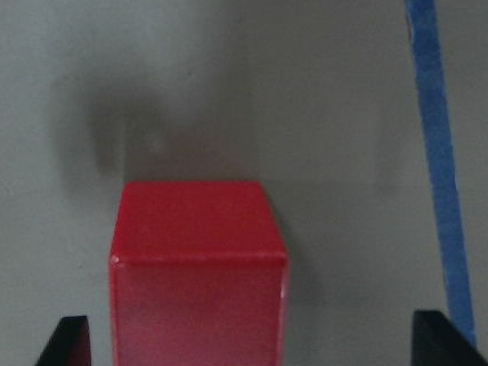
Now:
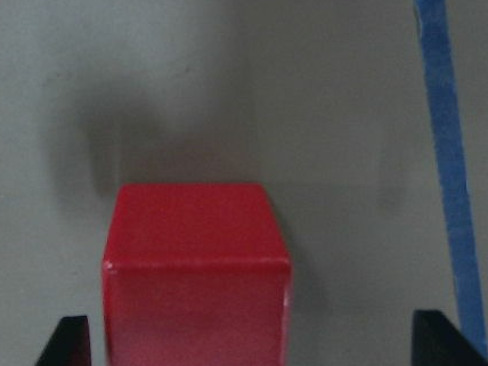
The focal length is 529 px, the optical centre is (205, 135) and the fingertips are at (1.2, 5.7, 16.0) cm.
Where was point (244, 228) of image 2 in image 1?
[243, 224]
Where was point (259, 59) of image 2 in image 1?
[258, 63]
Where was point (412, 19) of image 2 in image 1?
[403, 26]
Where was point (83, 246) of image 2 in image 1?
[89, 241]
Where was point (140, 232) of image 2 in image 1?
[145, 227]
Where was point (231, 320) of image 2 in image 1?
[231, 312]
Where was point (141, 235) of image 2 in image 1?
[146, 230]
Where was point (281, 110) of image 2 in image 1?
[279, 111]
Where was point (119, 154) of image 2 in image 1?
[124, 153]
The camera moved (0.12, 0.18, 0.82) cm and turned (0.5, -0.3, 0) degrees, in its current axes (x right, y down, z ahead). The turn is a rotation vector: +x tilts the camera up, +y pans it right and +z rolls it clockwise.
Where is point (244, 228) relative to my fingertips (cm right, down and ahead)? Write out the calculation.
Match in image 1: (243, 224)
Lens distortion: small
Corrected for the turn = (243, 224) rotated by (-0.5, 0.3, 0) degrees = (246, 229)
Shift in x = 246 - 244 = 2 px, too small to triangulate
Depth by eye: about 15.2 cm
Right of the camera = (x - centre x) * depth / focal length = (244 - 205) * 15.2 / 529 = 1.1 cm
Down from the camera = (y - centre y) * depth / focal length = (228 - 135) * 15.2 / 529 = 2.7 cm
Offset = (right, down, depth) - fingertips = (1.1, 2.7, 15.2) - (1.2, 5.7, 16.0) = (-0.1, -3.0, -0.8) cm
Would closing now pinch that exact spot? no
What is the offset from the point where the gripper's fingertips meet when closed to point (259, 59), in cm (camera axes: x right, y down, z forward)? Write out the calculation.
Match in image 1: (258, 63)
Lens distortion: small
Corrected for the turn = (258, 63) rotated by (-0.5, 0.3, 0) degrees = (261, 68)
Shift in y = 68 - 59 = 9 px, too small to triangulate
Depth by eye: about 16.9 cm
Right of the camera = (x - centre x) * depth / focal length = (259 - 205) * 16.9 / 529 = 1.7 cm
Down from the camera = (y - centre y) * depth / focal length = (59 - 135) * 16.9 / 529 = -2.4 cm
Offset = (right, down, depth) - fingertips = (1.7, -2.4, 16.9) - (1.2, 5.7, 16.0) = (0.5, -8.1, 0.9) cm
Would closing now pinch that exact spot? no
